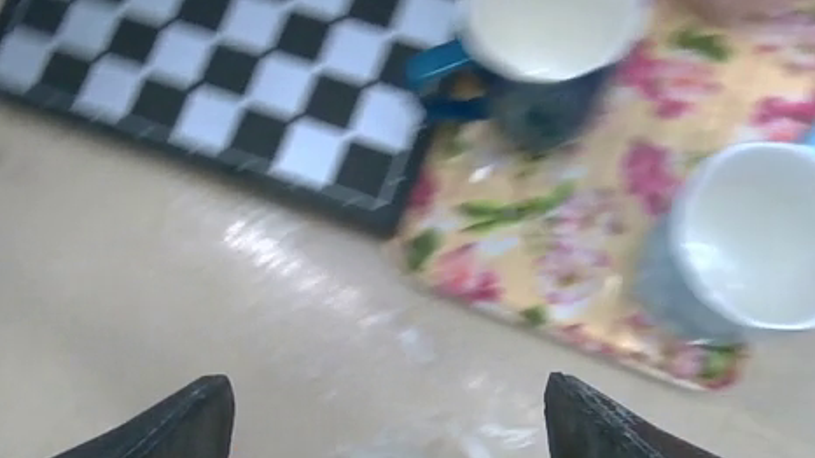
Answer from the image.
To push the light blue cup off the nearer of the photo's left and right edges, which side of it do I poke, left or right?
=> left
If one sentence says the light blue cup is not left of centre and another says the light blue cup is not right of centre, which sentence is correct, the first or the second?
=> the first
